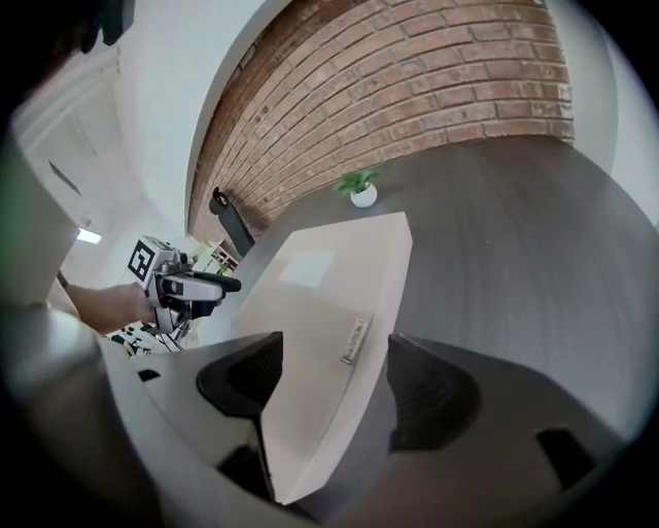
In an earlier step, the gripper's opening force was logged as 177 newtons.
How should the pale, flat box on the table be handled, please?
Grip its edges firmly and keep it level

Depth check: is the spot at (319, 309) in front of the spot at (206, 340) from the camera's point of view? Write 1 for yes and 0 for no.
1

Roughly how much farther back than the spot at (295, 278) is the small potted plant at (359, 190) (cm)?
11.7 centimeters

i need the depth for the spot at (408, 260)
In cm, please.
20.0 centimeters

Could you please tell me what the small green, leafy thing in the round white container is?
A small potted plant

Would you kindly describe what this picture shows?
A wide-angle view past two black gripper fingers shows a pale flat box and a small potted plant on a dark grey table, with a brick wall behind and a person's hand holding a device at the left.

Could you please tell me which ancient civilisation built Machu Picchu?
The Inca

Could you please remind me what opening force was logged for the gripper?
The logged opening force was 177 newtons.

